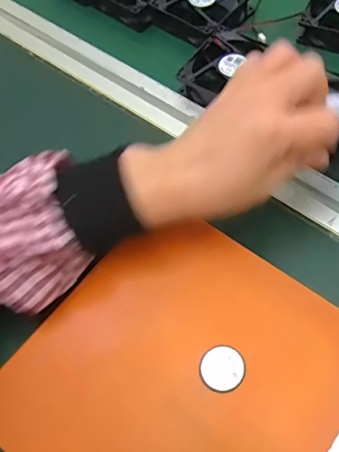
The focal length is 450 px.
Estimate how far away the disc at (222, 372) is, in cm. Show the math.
Edges: (222, 345), (222, 393)
True span ≈ 3.2 cm
Span in pixels = 393 - 345 = 48 px
Depth = focal length × true span / span in pixels = 450 × 3.2 / 48 = 30.0 cm
